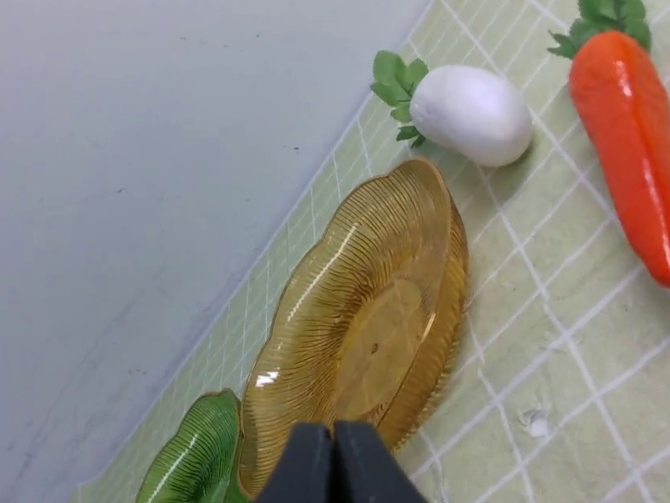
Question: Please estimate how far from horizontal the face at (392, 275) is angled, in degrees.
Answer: 5

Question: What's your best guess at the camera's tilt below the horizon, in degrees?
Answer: 20

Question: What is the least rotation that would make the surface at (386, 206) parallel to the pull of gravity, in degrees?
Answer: 36

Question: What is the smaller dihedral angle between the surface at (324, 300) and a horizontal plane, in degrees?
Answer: 56

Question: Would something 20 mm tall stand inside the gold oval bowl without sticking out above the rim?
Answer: Yes

